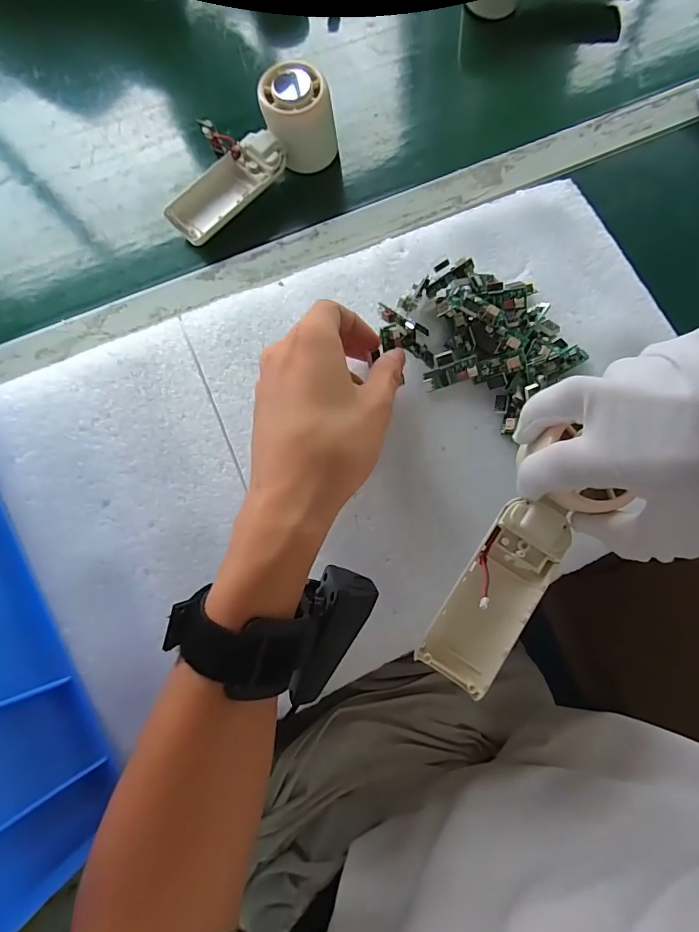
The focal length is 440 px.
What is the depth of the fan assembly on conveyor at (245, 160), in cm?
36.7
